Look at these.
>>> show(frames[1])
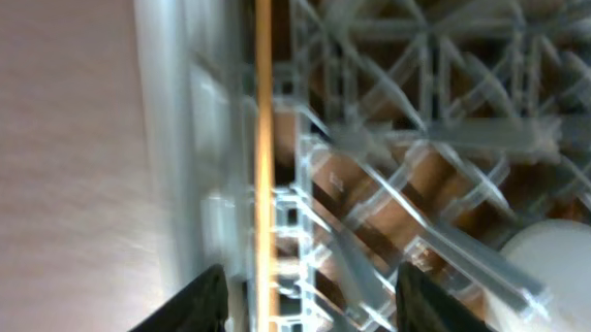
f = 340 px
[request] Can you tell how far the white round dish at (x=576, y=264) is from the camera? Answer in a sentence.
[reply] The white round dish at (x=576, y=264) lies at roughly 13.6 centimetres from the camera.
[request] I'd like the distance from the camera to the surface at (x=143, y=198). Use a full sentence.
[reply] The camera's distance to the surface at (x=143, y=198) comes out to 18.7 centimetres.
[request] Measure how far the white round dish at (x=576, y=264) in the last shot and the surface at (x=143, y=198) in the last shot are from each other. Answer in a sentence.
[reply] The direct distance between the white round dish at (x=576, y=264) in the last shot and the surface at (x=143, y=198) in the last shot works out to 20.9 centimetres.
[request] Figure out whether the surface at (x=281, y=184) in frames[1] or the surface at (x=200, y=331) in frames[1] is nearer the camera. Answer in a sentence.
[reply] From the camera's viewpoint, the closer of the surface at (x=200, y=331) in frames[1] and the surface at (x=281, y=184) in frames[1] is the surface at (x=200, y=331) in frames[1].
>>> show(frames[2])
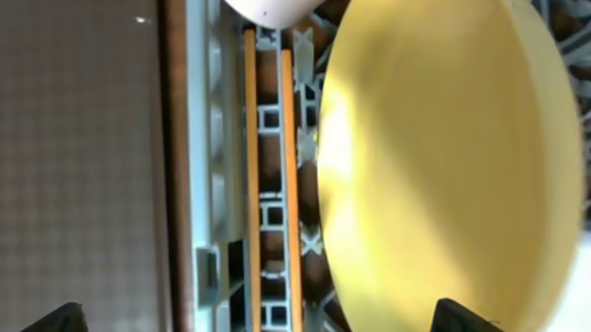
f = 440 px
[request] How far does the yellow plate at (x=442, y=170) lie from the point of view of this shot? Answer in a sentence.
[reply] The camera sees the yellow plate at (x=442, y=170) at a depth of 20.3 centimetres.
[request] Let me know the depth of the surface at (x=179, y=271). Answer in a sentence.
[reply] The distance between the lens and the surface at (x=179, y=271) is 31.1 centimetres.
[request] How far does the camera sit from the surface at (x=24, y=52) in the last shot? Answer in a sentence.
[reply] The surface at (x=24, y=52) in the last shot lies at roughly 32.9 centimetres from the camera.
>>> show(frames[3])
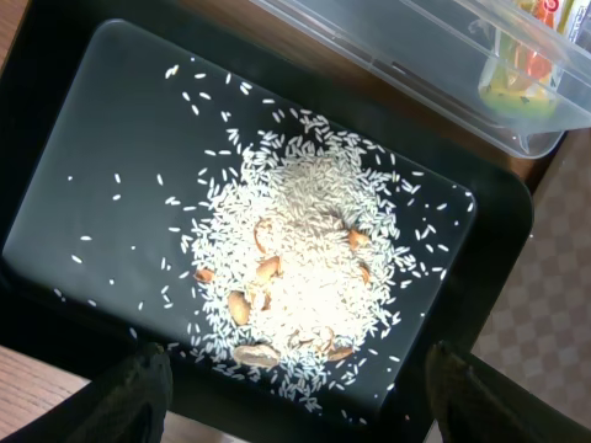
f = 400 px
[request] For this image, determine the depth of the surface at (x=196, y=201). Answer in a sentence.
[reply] The z-distance from the camera to the surface at (x=196, y=201) is 23.2 centimetres.
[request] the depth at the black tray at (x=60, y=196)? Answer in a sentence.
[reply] The z-distance from the camera to the black tray at (x=60, y=196) is 22.7 centimetres.
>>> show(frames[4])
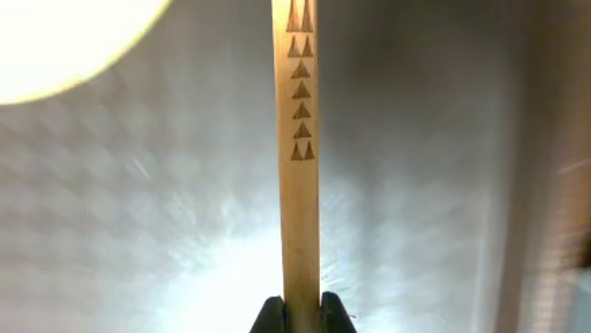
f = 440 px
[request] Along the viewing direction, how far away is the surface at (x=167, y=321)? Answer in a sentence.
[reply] The z-distance from the camera to the surface at (x=167, y=321) is 19.2 centimetres.
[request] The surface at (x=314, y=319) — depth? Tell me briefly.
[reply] The depth of the surface at (x=314, y=319) is 8.3 centimetres.
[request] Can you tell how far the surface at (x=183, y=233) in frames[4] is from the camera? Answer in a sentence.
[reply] From where the picture was taken, the surface at (x=183, y=233) in frames[4] is about 18.5 centimetres away.
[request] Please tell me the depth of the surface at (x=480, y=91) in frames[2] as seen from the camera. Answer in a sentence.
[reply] The surface at (x=480, y=91) in frames[2] has a depth from the camera of 17.7 centimetres.
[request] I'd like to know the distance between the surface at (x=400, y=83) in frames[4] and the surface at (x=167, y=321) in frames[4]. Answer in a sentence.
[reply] The vector from the surface at (x=400, y=83) in frames[4] to the surface at (x=167, y=321) in frames[4] has a length of 14.1 centimetres.
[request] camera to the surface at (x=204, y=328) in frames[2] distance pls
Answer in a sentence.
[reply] Along the camera's viewing axis, the surface at (x=204, y=328) in frames[2] is 21.6 centimetres out.
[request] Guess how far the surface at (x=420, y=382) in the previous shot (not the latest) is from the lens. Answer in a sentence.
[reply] Measured from the camera, the surface at (x=420, y=382) in the previous shot (not the latest) is 24.4 centimetres away.
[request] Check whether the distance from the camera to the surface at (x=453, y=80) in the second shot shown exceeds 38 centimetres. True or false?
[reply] false
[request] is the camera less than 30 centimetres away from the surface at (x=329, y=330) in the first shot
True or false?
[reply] true
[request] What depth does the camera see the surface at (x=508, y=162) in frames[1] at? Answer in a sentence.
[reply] From the lens, the surface at (x=508, y=162) in frames[1] is about 19.3 centimetres away.
